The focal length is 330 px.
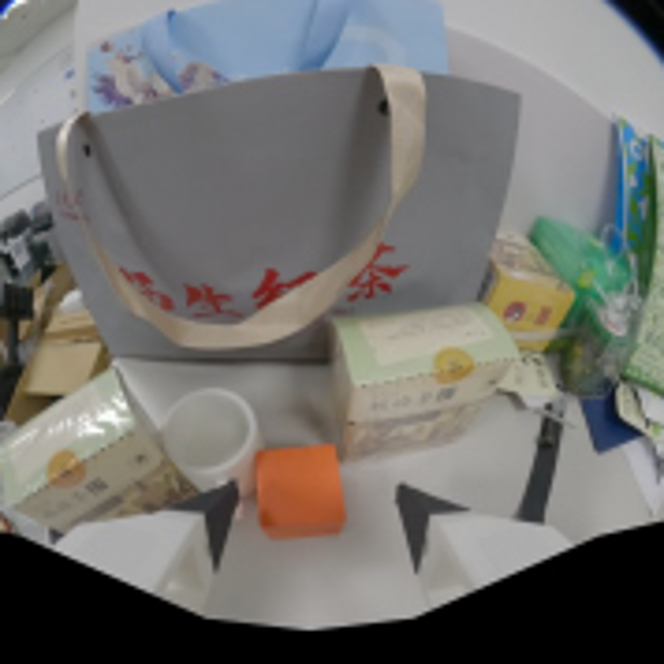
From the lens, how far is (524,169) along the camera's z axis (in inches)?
10.15

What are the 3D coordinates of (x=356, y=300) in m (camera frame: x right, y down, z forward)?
(0.016, -0.020, 0.208)

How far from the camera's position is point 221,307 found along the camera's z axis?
17.8cm

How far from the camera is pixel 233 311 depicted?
182mm

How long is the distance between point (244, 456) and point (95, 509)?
0.327ft

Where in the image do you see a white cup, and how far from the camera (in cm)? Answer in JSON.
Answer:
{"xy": [207, 434], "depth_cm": 22.8}

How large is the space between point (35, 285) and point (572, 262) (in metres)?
2.19

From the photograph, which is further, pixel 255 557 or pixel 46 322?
pixel 46 322

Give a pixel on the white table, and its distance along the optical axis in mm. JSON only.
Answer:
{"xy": [509, 479], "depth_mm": 215}

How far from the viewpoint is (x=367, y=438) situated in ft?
0.64

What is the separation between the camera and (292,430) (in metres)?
0.25

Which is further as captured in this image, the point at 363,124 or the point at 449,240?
the point at 449,240

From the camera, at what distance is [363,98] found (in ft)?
0.34

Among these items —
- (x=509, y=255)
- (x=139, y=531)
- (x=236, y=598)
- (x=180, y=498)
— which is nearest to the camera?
(x=139, y=531)

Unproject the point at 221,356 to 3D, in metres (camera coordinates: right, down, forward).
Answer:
(-0.098, 0.022, 0.278)

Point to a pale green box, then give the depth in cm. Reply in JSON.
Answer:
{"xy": [423, 371], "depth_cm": 15.3}

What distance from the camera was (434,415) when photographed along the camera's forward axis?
18.9 centimetres

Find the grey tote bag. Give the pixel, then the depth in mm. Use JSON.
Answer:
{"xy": [292, 207], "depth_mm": 136}

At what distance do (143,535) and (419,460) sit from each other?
0.21 meters

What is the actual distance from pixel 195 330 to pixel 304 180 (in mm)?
98

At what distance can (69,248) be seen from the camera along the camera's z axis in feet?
0.61
